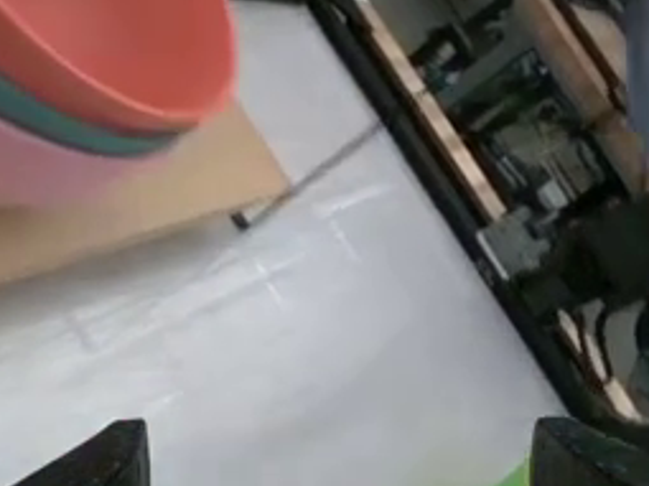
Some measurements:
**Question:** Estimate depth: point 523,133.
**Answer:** 289.9 cm

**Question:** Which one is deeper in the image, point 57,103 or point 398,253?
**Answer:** Point 398,253

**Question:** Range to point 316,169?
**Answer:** 64.5 cm

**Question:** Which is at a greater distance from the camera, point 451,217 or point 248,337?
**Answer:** Point 451,217

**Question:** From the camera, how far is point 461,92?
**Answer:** 241.6 cm

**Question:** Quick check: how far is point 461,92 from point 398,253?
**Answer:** 181.6 cm

